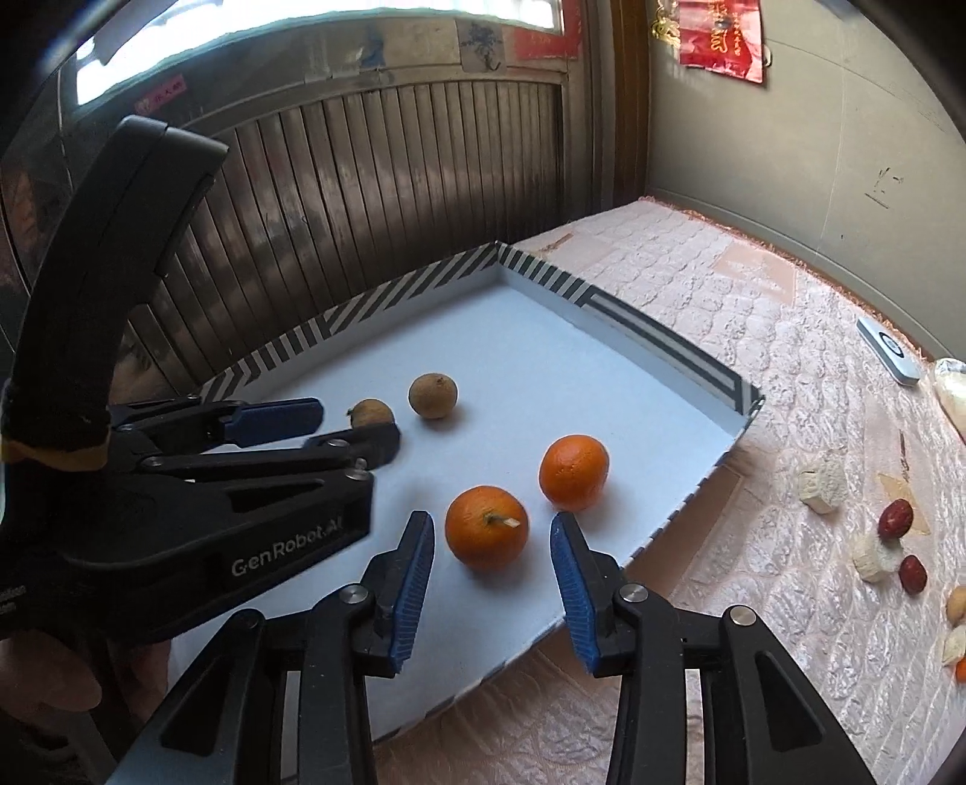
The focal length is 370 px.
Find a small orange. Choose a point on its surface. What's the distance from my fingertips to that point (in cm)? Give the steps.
Where the fingertips would meet: pixel (488, 531), depth: about 12.9 cm
Small orange: pixel (575, 464), depth: about 14.0 cm
Ahead = object depth - fingertip depth = 14.0 - 12.9 = 1.1 cm
Right of the fingertips: about 3.4 cm
Down from the fingertips: about -2.3 cm
Distance = sqrt(ahead^2 + right^2 + down^2) = sqrt(1.1^2 + 3.4^2 + (-2.3)^2) = 4.2 cm
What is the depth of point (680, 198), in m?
0.557
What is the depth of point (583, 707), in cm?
10.6
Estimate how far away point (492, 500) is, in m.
0.134
